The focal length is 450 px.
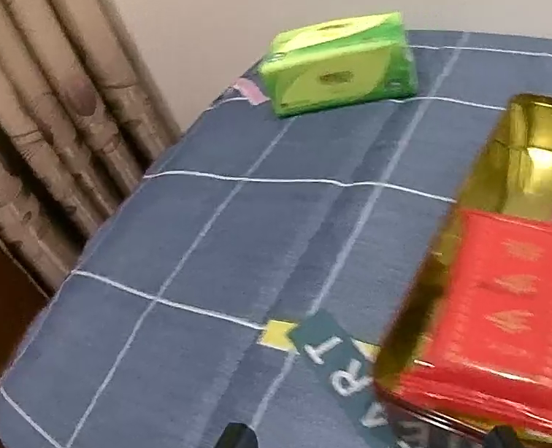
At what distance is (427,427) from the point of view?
0.501ft

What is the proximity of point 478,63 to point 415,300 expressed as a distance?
33.4cm

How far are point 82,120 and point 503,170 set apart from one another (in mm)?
726

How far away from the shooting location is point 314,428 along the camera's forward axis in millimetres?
202

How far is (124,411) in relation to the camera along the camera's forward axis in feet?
0.828

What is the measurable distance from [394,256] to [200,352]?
0.429ft

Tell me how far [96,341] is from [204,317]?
0.309 ft

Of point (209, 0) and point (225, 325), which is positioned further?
point (209, 0)

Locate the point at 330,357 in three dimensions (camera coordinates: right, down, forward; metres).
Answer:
(0.028, 0.070, 0.227)

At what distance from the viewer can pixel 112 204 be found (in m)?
0.847

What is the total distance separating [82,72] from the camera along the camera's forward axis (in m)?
0.745

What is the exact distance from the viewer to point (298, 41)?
40.7cm

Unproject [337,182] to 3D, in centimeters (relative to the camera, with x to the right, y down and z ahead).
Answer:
(4.5, -3.1, 33.0)

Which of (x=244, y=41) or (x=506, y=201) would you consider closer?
(x=506, y=201)

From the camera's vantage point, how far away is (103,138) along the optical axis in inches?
31.38

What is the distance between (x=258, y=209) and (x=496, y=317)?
0.710 feet

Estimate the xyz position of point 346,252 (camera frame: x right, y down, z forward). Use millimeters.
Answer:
(44, 18, 276)

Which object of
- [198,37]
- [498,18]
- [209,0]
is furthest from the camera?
[198,37]

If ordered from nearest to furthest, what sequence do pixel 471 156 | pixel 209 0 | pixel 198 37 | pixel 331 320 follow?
1. pixel 331 320
2. pixel 471 156
3. pixel 209 0
4. pixel 198 37

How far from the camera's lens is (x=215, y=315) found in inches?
10.99

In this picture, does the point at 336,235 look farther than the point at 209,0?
No

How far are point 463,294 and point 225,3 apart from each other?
62.3cm

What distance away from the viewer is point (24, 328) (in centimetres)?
77.2
